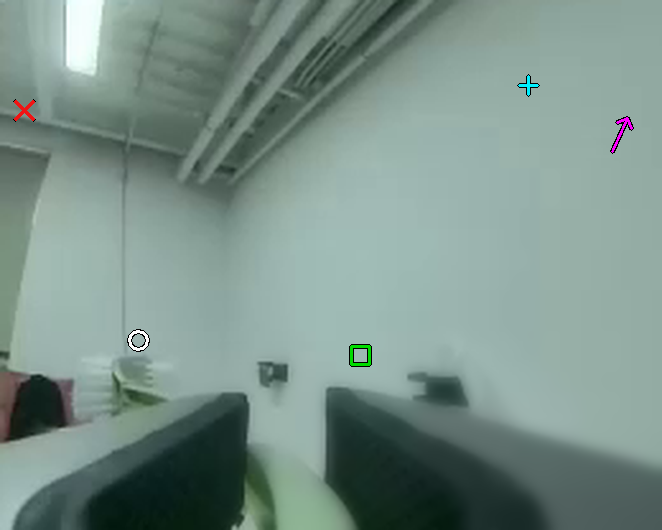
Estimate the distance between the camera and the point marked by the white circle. about 266.8 centimetres
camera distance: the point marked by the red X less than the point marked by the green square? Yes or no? no
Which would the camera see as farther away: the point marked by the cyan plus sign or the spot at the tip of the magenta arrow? the point marked by the cyan plus sign
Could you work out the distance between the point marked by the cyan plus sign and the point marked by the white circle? about 283.6 centimetres
